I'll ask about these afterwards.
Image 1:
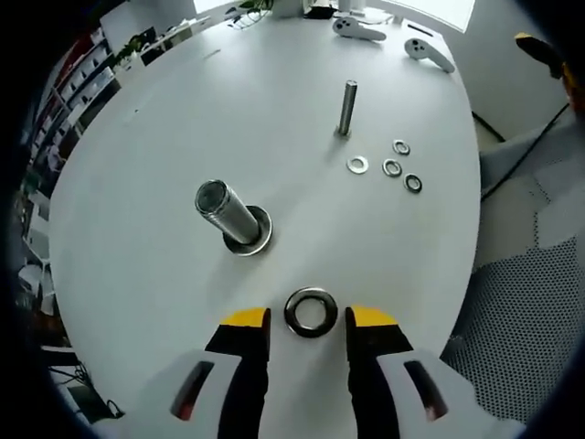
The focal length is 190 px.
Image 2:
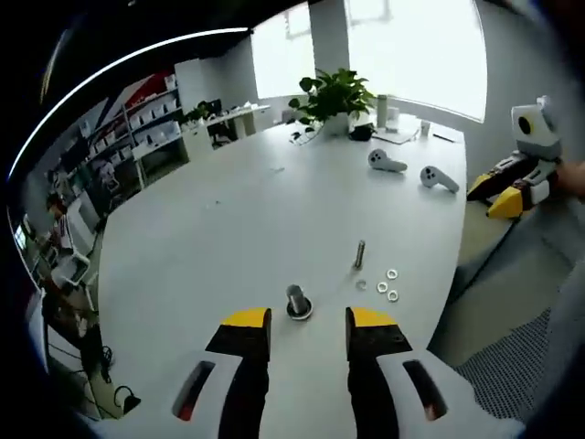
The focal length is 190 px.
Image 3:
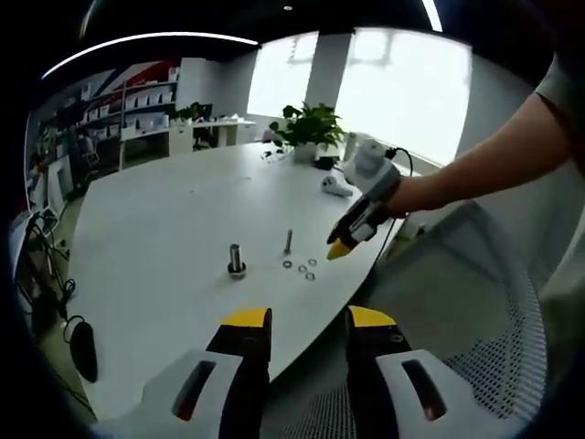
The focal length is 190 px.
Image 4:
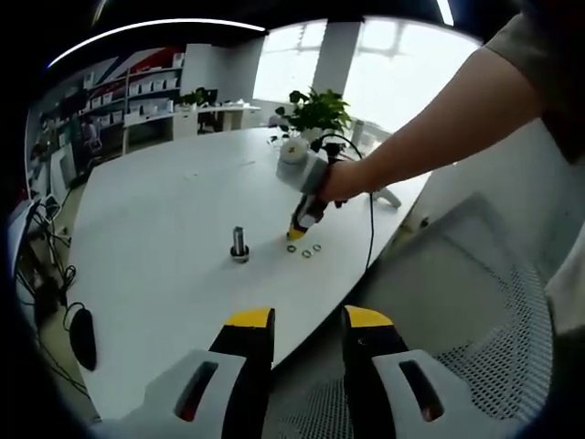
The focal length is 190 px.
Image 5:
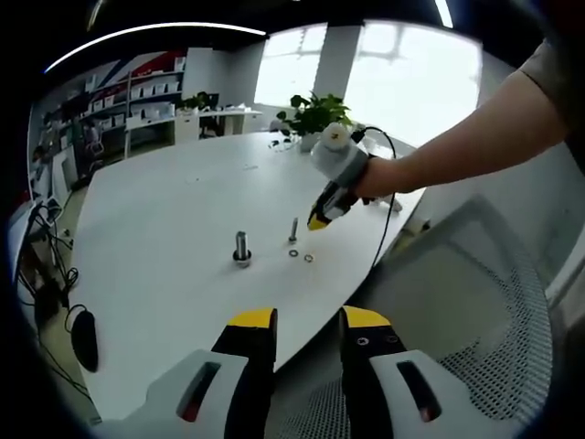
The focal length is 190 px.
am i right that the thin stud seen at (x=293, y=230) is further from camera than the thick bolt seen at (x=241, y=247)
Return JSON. {"value": true}
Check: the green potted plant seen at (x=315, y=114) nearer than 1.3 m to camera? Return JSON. {"value": true}
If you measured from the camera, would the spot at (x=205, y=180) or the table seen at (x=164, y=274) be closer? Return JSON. {"value": "table seen at (x=164, y=274)"}
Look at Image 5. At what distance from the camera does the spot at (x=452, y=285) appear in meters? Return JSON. {"value_m": 0.213}
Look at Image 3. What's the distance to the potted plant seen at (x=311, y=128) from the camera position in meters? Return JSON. {"value_m": 0.977}
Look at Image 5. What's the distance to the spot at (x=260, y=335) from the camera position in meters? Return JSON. {"value_m": 0.077}
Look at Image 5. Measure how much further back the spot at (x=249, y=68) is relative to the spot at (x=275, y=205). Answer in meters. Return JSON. {"value_m": 3.069}
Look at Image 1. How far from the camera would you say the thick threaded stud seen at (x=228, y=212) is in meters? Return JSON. {"value_m": 0.088}
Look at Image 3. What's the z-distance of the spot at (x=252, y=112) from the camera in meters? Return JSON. {"value_m": 3.942}
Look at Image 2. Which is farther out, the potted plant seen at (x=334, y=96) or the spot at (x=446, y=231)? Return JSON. {"value": "potted plant seen at (x=334, y=96)"}
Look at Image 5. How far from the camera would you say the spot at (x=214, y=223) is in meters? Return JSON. {"value_m": 0.421}
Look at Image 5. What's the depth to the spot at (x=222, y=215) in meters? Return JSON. {"value_m": 0.452}
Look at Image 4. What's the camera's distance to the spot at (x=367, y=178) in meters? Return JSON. {"value_m": 0.254}
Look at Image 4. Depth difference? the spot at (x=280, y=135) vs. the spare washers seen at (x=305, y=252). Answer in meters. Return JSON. {"value_m": 0.808}
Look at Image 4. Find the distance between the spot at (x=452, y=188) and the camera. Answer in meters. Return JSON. {"value_m": 1.688}
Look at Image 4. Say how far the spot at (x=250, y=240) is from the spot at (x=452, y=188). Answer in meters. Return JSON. {"value_m": 2.211}
